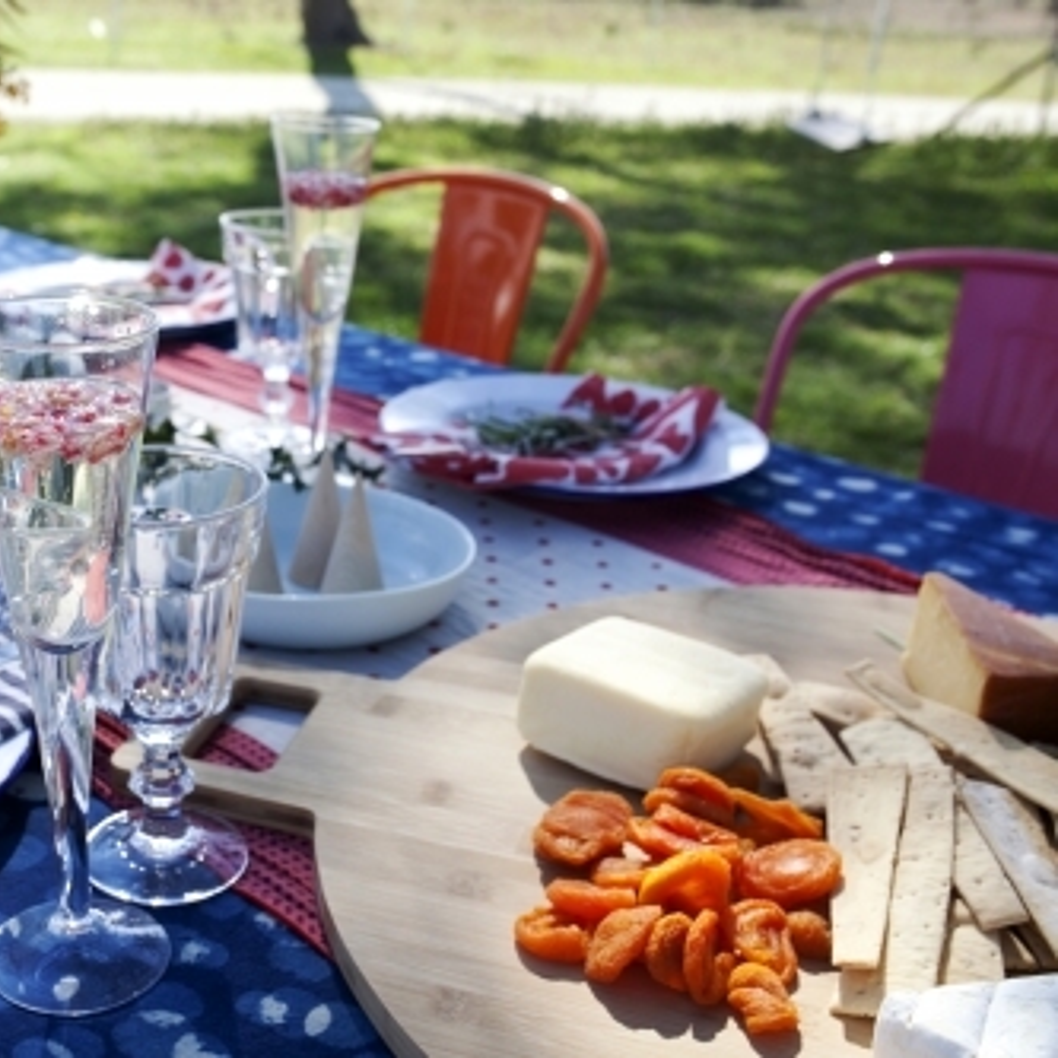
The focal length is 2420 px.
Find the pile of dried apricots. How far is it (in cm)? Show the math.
Location: (687, 894)
Opposite edges: (535, 849), (827, 919)
Span in the image = √((827 - 535)² + (919 - 849)²) = 300 px
True span ≈ 9.8 cm
Distance = focal length · true span / span in the image = 2420 · 9.8 / 300 = 79.1 cm
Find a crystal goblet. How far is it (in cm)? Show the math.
Location: (65, 595)
Opposite edges: (52, 303), (77, 1015)
Span in the image = √((77 - 52)² + (1015 - 303)²) = 712 px
True span ≈ 22.6 cm
Distance = focal length · true span / span in the image = 2420 · 22.6 / 712 = 76.8 cm
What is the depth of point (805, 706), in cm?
89.6
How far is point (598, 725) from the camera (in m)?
0.867
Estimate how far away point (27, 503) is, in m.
0.764
